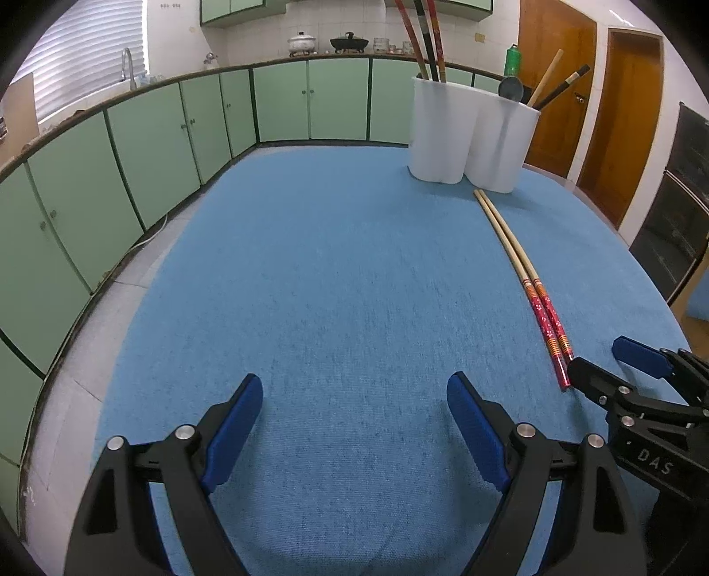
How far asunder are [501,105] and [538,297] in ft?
0.688

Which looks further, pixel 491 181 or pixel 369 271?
pixel 491 181

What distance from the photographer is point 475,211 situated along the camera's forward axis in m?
0.249

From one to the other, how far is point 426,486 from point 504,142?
0.327 metres

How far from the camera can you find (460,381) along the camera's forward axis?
0.104 metres

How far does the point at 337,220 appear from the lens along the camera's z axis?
0.224m

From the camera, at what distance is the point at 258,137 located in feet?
6.146

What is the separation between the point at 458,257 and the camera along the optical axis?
0.197m

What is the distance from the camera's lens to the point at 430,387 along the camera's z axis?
0.423ft

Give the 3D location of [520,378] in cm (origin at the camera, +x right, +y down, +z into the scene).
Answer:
(9.5, 4.4, 13.0)

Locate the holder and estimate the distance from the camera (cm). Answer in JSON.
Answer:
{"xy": [470, 133], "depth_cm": 23.7}

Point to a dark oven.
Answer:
(683,200)

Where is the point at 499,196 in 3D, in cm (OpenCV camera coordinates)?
(17.7, -12.7, 27.9)

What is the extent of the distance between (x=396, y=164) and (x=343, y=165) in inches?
2.76

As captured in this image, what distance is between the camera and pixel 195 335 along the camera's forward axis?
0.144 meters

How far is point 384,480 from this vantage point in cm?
9.8

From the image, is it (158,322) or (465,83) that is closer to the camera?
(158,322)

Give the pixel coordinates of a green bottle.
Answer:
(513, 60)

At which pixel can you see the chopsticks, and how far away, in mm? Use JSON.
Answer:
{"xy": [523, 275], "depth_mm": 181}

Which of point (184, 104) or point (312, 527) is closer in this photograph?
point (312, 527)

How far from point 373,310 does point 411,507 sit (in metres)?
0.110
